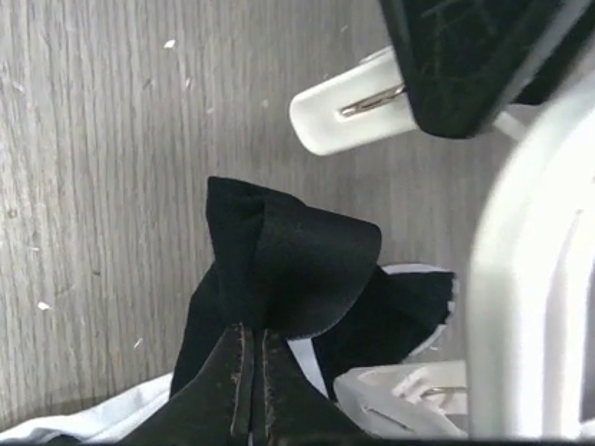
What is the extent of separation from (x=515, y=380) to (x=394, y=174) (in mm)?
136

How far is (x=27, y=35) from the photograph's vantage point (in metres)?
0.192

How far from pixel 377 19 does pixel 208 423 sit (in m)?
0.175

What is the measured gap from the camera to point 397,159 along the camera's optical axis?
0.228m

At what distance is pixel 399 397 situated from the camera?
16.3 cm

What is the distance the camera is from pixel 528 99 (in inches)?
4.26

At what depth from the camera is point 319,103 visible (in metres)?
0.131

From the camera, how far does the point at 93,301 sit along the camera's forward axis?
0.200 meters

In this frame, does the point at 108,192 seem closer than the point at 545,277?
No

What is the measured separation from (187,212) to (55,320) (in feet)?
0.183

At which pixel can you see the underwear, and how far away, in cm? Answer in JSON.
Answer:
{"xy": [290, 250], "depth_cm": 13.8}

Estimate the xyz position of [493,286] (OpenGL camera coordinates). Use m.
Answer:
(0.030, -0.010, -0.096)

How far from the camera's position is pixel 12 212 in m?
0.192

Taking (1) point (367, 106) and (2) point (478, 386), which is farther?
(1) point (367, 106)

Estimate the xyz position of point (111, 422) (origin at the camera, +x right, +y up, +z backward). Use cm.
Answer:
(-6.1, -6.5, -19.6)

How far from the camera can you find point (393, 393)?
16.5 cm

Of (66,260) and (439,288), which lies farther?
(439,288)
